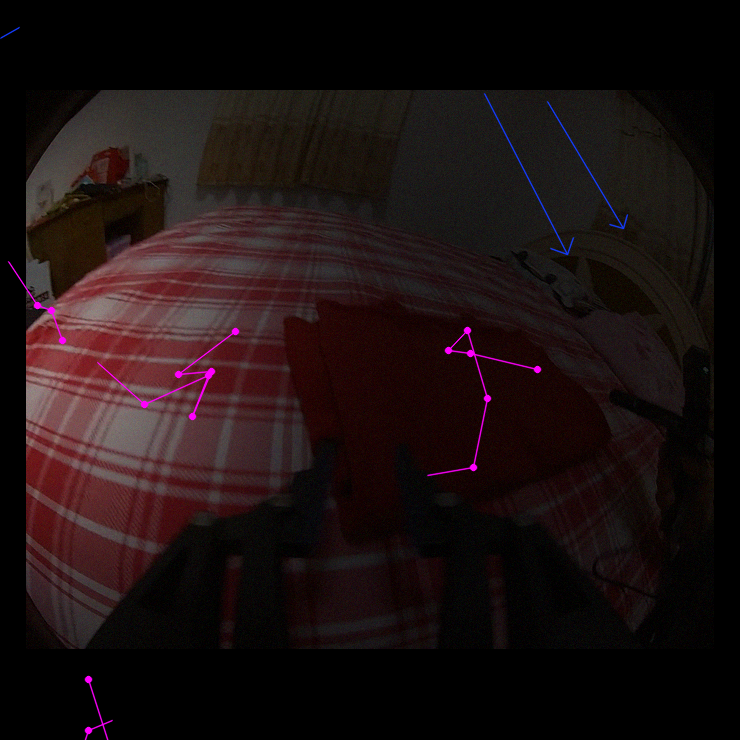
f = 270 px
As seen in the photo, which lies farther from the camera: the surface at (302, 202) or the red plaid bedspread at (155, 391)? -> surface at (302, 202)
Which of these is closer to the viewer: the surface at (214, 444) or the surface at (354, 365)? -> surface at (214, 444)
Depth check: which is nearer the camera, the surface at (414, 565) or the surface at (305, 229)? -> surface at (414, 565)
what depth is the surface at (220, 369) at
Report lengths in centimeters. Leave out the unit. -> 21.8
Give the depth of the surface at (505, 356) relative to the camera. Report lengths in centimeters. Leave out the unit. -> 30.6
